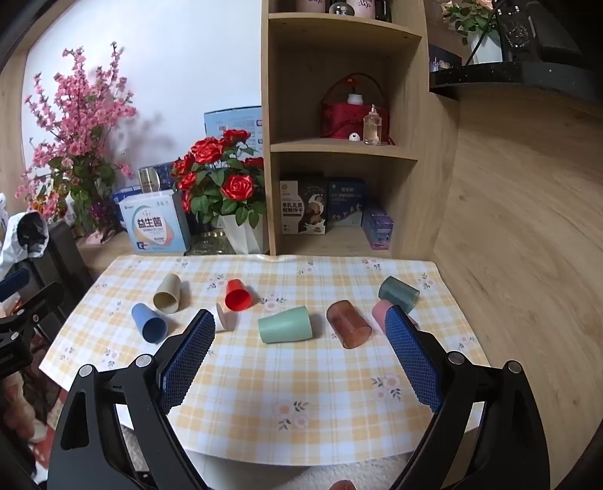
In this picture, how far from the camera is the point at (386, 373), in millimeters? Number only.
399
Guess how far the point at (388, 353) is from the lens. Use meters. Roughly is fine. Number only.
0.44
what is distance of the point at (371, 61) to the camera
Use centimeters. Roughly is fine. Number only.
65
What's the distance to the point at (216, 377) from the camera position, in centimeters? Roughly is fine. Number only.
40
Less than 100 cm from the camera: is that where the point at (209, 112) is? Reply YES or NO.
YES.
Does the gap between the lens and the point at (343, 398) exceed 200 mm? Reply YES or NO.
YES.
